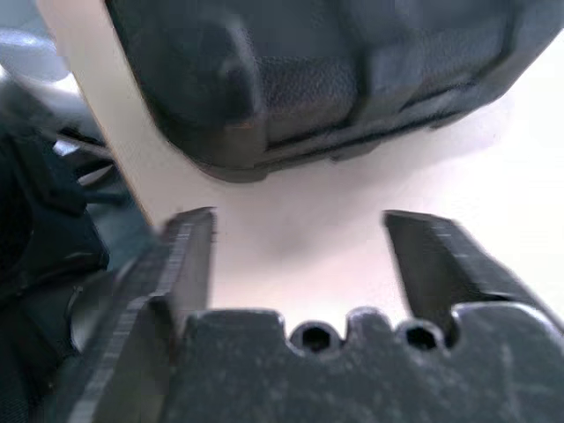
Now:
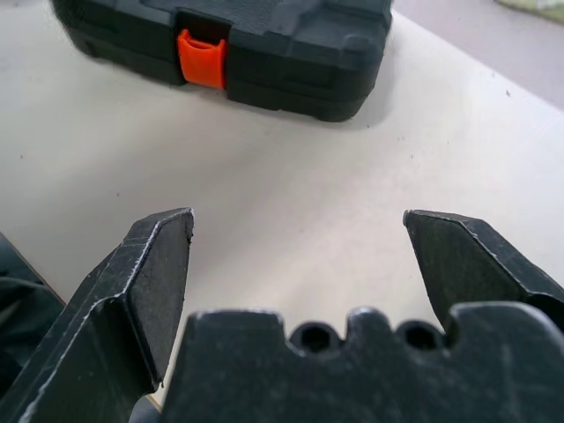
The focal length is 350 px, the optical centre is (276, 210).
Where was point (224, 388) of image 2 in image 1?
on the gripper
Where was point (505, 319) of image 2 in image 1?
on the gripper
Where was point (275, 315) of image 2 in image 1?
on the gripper
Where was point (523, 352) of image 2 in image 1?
on the gripper
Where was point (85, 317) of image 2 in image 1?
on the gripper
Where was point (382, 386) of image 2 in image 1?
on the gripper
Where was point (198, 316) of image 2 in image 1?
on the gripper
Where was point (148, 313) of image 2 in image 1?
on the gripper
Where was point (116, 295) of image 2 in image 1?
on the gripper
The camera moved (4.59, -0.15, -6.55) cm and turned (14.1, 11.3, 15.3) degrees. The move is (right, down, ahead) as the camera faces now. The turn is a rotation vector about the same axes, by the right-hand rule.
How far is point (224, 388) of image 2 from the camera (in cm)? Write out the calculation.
Same point in image 1: it moves with the camera, so can't triangulate
Estimated depth ≈ 4.5 cm
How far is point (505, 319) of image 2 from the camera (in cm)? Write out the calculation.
Same point in image 1: it moves with the camera, so can't triangulate
Estimated depth ≈ 5.3 cm
